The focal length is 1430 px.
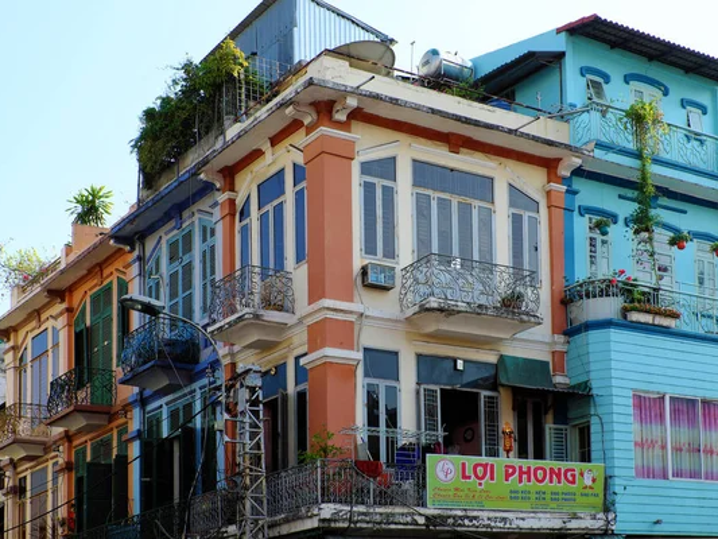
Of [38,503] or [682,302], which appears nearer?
[682,302]

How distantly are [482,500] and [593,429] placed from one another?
277 centimetres

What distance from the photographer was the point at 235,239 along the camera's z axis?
2575 centimetres

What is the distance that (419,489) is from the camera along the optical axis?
21760 mm

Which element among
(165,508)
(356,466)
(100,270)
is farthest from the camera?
(100,270)

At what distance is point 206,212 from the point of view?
27081mm

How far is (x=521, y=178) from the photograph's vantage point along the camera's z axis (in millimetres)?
25280

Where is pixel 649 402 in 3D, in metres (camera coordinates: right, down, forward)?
(4.92, 2.24, 24.06)

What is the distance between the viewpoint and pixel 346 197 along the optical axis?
75.9 ft

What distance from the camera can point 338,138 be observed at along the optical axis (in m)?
23.3

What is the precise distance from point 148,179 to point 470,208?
7.96 metres

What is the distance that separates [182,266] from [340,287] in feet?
20.3

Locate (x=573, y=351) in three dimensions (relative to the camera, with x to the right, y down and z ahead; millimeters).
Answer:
(3691, 1405, 24556)

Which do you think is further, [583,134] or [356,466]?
[583,134]

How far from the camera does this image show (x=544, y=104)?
2704cm

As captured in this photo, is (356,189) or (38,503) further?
(38,503)

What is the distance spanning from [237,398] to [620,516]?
21.6 feet

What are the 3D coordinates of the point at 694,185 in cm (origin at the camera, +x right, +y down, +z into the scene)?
(629, -158, 2670)

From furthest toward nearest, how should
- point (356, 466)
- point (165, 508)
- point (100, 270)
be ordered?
1. point (100, 270)
2. point (165, 508)
3. point (356, 466)

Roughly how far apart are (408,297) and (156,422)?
297 inches

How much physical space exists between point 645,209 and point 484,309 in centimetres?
440

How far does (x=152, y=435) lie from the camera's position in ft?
92.8

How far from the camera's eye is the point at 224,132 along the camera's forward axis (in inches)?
1041
